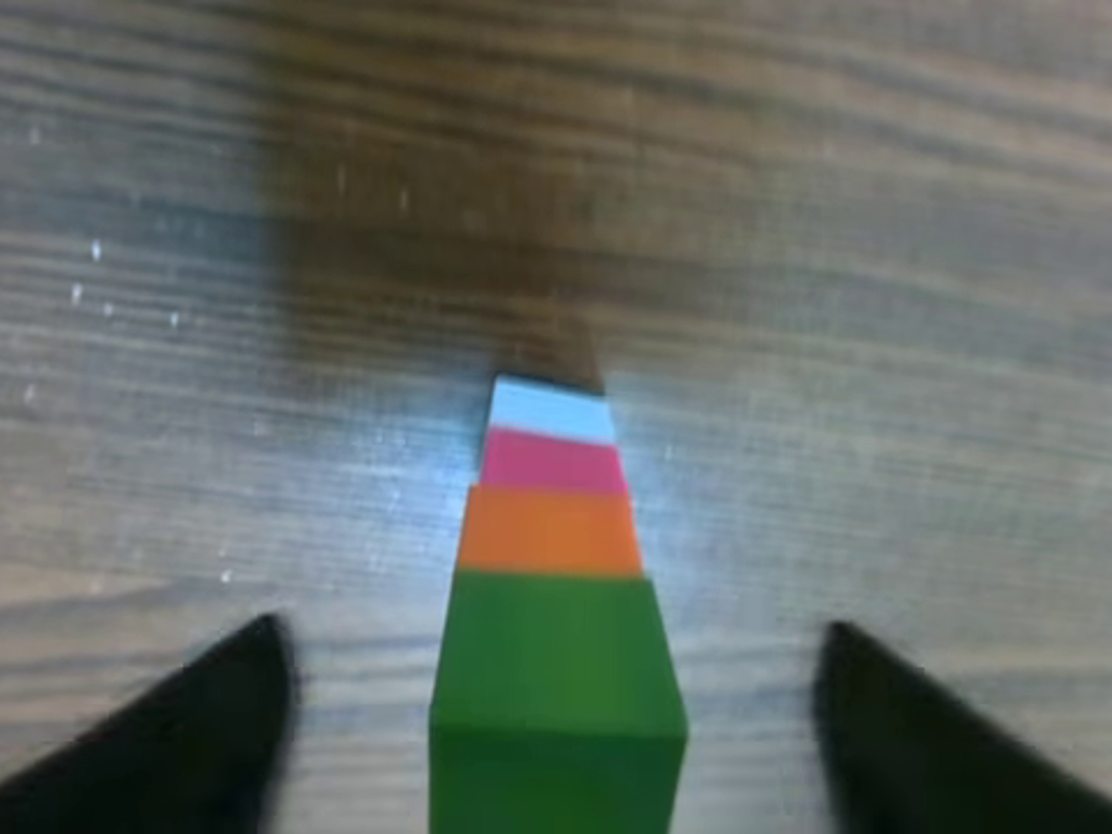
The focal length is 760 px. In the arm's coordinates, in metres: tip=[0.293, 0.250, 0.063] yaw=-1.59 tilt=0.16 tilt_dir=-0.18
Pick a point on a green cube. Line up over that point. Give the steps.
Green cube: at (554, 682)
Spot straight below the gripper: (552, 657)
Offset right in the picture ~ 0.000 m
Offset up in the picture ~ 0.009 m (measured in the arm's xy plane; from this camera angle, the point appears below the landing spot)
Picture right, in the arm's axes = (cos(yaw), sin(yaw)) = (cos(-1.59), sin(-1.59)) = (-0.019, -1.000)
Picture up, in the arm's axes = (-sin(yaw), cos(yaw)) = (1.000, -0.019)
Move = offset right * picture right + offset up * picture up = 0.000 * (-0.019, -1.000) + 0.009 * (1.000, -0.019) = (0.009, 0.000) m
New position = tip + move = (0.293, 0.250) + (0.009, 0.000) = (0.302, 0.250) m
Distance to move = sqrt(0.009**2 + 0.000**2) = 0.009 m
Lined up before moving (within 0.02 m)? 0.009 < 0.02, so yes
